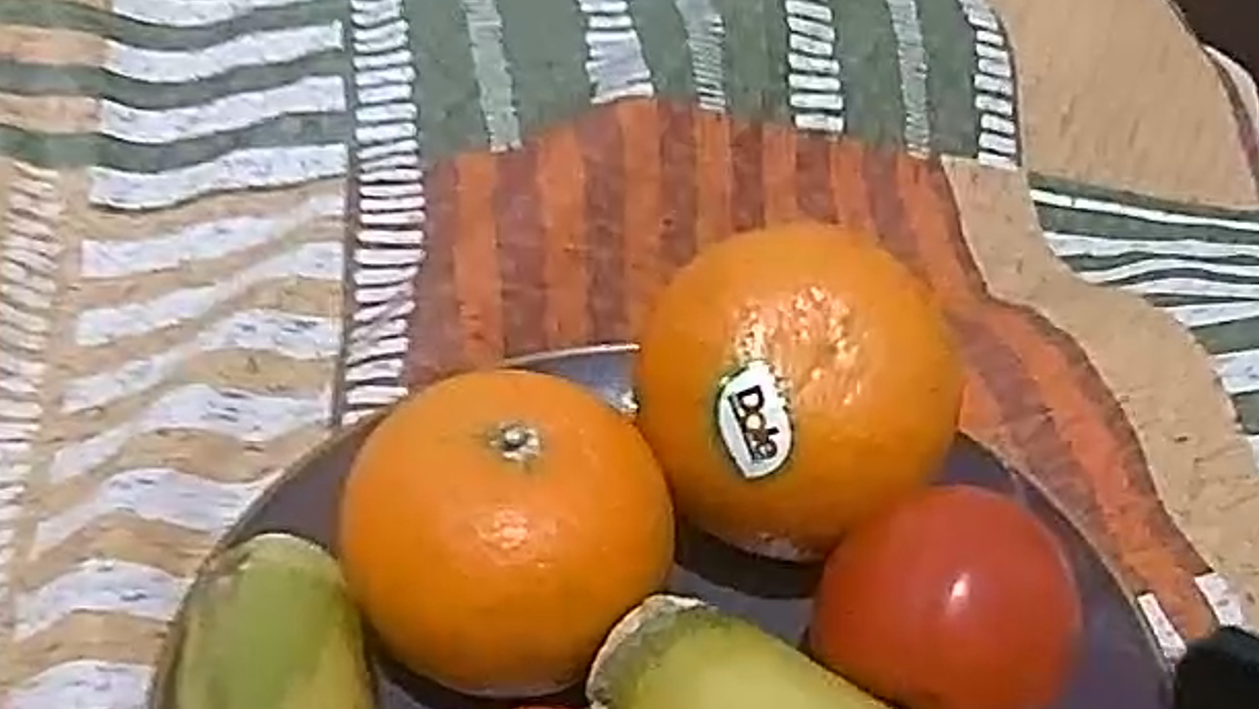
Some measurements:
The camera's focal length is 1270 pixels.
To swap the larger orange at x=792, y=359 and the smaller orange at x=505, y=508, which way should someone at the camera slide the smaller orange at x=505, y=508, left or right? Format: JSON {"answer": "right"}
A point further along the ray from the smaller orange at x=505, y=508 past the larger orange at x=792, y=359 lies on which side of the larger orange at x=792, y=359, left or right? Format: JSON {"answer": "right"}
